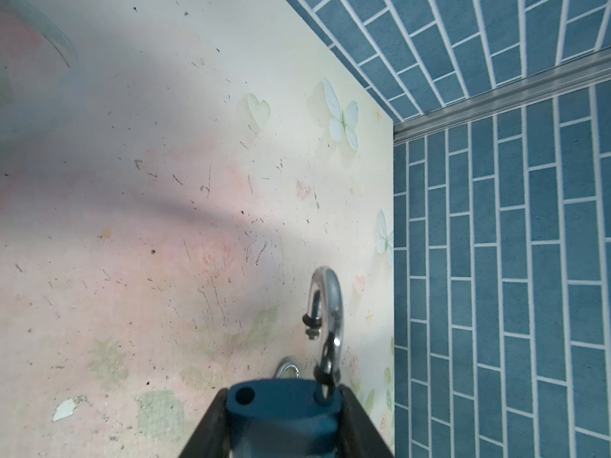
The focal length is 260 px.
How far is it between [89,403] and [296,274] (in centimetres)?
21.8

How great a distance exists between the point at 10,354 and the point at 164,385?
0.096m

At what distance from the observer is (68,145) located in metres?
0.156

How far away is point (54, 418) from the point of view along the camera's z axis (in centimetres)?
13.4

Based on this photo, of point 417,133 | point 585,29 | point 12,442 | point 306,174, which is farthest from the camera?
point 417,133

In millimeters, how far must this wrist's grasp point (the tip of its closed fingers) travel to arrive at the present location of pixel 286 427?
23

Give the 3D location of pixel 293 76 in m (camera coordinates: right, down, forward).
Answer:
(-0.018, -0.180, 0.342)

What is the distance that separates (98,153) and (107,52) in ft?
0.226

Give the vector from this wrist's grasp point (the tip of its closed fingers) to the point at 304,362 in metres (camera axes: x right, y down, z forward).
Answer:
(0.007, 0.101, 0.228)

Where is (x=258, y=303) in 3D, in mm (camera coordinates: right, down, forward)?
(-51, 76, 266)

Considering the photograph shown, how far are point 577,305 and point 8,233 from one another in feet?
2.259

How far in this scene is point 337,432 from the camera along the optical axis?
0.225 ft

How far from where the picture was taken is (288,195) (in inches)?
12.48

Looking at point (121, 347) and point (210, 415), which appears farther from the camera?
point (121, 347)

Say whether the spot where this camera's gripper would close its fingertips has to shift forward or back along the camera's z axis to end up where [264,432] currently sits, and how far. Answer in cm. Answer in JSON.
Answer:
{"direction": "back", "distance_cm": 2.3}

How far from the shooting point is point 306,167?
0.349 meters

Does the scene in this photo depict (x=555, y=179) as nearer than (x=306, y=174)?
No

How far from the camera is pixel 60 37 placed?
16.0 cm

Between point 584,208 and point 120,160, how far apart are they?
25.35 inches

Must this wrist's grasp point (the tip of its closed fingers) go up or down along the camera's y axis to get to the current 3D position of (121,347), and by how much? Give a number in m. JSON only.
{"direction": "down", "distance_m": 0.020}

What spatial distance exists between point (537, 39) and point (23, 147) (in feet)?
2.028

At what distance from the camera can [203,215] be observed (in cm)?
22.5

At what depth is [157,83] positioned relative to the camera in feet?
0.674

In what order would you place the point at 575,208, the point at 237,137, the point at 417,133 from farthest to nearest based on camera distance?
the point at 417,133 > the point at 575,208 > the point at 237,137

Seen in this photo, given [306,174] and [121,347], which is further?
[306,174]

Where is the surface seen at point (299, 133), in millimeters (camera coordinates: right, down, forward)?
(-10, -114, 345)

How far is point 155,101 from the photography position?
20.3cm
